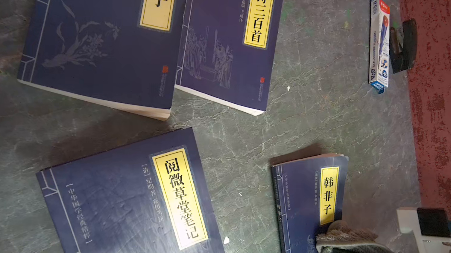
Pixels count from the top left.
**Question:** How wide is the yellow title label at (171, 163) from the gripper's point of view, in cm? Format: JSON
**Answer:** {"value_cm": 2.9}

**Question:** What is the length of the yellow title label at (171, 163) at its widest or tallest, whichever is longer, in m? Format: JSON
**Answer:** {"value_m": 0.089}

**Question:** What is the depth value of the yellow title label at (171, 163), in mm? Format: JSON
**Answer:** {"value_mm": 183}

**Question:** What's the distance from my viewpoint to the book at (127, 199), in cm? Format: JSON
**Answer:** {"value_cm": 17.5}

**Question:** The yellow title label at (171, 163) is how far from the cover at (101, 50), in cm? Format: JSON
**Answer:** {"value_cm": 12.2}

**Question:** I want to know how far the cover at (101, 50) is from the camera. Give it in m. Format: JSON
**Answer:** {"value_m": 0.191}

